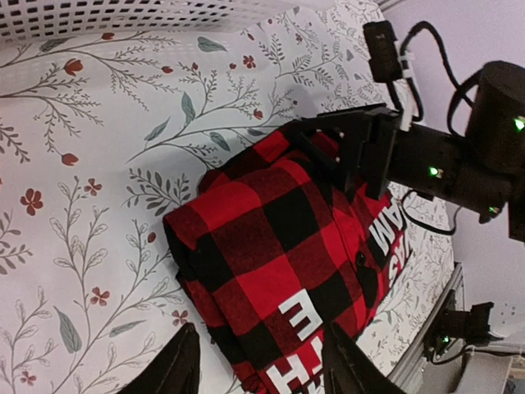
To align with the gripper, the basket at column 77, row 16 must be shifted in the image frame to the right.
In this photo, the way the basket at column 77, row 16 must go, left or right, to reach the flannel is right.
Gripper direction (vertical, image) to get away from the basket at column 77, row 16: down.
